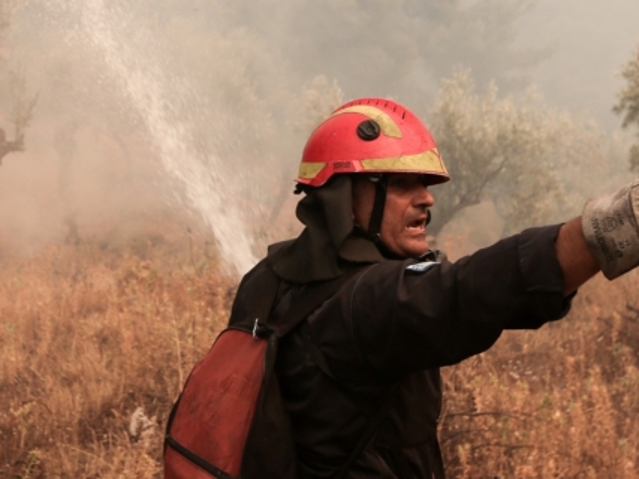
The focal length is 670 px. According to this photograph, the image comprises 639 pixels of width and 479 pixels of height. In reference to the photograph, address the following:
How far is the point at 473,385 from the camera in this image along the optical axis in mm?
4682

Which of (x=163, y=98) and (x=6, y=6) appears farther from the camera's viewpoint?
(x=163, y=98)

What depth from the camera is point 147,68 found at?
25.6 m

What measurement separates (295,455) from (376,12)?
5262cm

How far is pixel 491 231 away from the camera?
33829 mm

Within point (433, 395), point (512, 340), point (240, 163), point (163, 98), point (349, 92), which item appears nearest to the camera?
point (433, 395)

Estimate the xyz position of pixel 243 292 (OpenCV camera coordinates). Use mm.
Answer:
(-276, 192, 2389)

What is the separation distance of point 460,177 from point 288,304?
20869mm

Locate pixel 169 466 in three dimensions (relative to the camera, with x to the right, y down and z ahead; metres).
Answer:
(-0.47, 0.71, 2.06)

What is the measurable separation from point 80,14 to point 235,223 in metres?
12.7

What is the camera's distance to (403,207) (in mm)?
2240

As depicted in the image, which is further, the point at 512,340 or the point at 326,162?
the point at 512,340

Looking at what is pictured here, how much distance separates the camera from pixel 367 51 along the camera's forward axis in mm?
51198

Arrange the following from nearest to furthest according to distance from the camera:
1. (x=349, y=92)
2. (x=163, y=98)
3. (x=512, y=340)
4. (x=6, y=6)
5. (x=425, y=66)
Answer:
1. (x=512, y=340)
2. (x=6, y=6)
3. (x=163, y=98)
4. (x=349, y=92)
5. (x=425, y=66)

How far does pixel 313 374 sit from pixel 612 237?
909 millimetres

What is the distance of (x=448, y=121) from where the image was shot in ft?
75.1

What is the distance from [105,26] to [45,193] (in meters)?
7.05

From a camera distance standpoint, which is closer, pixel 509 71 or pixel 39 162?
pixel 39 162

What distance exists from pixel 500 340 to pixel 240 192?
20485 mm

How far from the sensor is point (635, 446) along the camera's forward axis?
15.2 ft

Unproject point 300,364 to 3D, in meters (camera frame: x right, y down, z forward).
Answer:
(-0.06, 0.37, 1.98)

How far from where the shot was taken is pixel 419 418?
2.04m

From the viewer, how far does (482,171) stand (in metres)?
22.6
